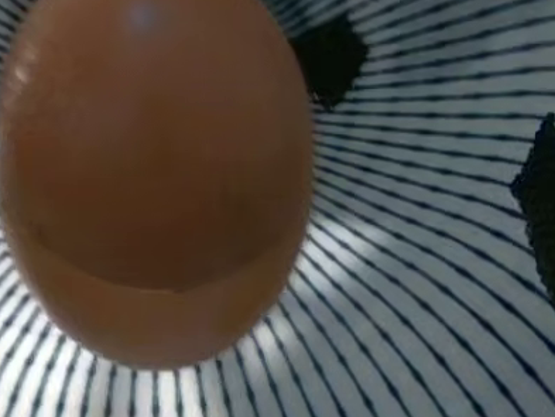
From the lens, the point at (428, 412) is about 7.1 inches away.
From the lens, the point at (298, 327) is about 6.9 inches away.
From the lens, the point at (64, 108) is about 4.2 inches away.
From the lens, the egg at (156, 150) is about 4.2 inches away.
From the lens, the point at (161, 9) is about 4.2 inches away.
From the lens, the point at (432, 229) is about 6.6 inches away.
